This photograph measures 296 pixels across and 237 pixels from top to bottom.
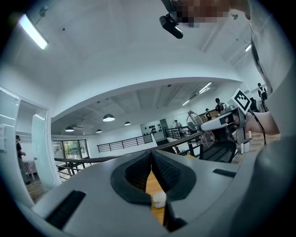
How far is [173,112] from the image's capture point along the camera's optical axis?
7671mm

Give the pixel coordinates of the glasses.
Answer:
[198, 121]

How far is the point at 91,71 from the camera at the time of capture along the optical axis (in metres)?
1.339

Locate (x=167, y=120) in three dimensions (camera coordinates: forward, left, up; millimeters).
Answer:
(7444, -2045, -357)

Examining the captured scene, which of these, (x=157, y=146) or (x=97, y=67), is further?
(x=97, y=67)

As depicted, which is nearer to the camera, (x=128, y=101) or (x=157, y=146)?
(x=157, y=146)

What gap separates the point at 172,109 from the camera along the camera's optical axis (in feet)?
25.354

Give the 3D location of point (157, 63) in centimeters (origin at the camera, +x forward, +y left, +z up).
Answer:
(139.6, -21.3, 127.3)

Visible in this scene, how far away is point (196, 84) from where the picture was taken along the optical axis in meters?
4.523

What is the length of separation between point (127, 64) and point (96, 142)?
8.235m

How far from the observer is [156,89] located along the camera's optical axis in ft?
14.266

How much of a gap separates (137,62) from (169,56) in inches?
34.47

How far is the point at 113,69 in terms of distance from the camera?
1.348 metres

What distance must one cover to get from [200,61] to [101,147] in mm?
9755

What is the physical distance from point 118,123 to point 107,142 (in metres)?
2.440

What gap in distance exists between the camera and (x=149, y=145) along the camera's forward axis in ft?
22.121

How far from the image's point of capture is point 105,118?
275.7 centimetres
